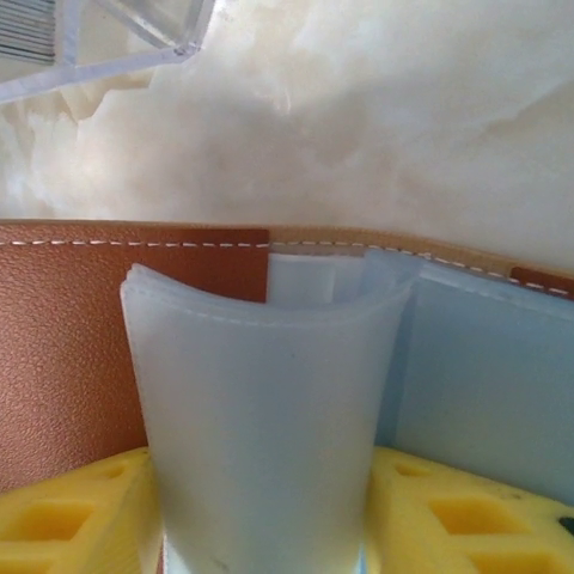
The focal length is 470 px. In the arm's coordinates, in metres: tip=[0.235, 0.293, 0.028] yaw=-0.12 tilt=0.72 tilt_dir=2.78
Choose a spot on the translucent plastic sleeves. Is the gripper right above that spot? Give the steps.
Translucent plastic sleeves: pixel (258, 383)
Going straight down, the gripper lands at: (261, 469)
Offset right in the picture ~ 0.012 m
Offset up in the picture ~ 0.029 m
Picture right, in the arm's axes = (cos(yaw), sin(yaw)) = (cos(-0.12), sin(-0.12)) = (0.993, -0.120)
Picture up, in the arm's axes = (-sin(yaw), cos(yaw)) = (0.120, 0.993)
Move = offset right * picture right + offset up * picture up = 0.012 * (0.993, -0.120) + 0.029 * (0.120, 0.993) = (0.015, 0.027) m
New position = tip + move = (0.235, 0.293) + (0.015, 0.027) = (0.250, 0.320) m
Length of the move = sqrt(0.015**2 + 0.027**2) = 0.031 m
Lined up (within 0.02 m)? 0.031 >= 0.02, so no
